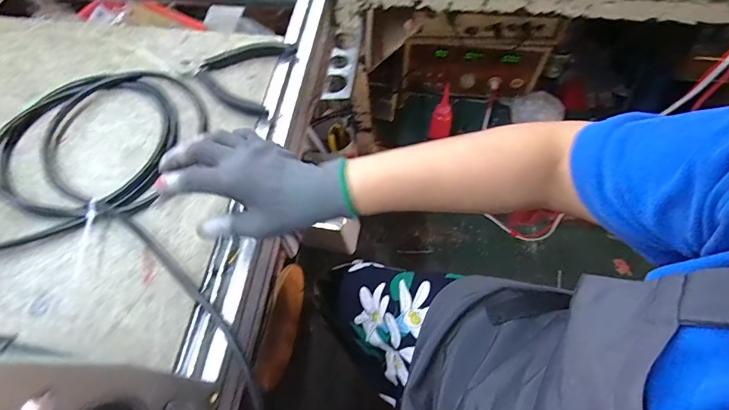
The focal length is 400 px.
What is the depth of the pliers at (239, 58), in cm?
51.3
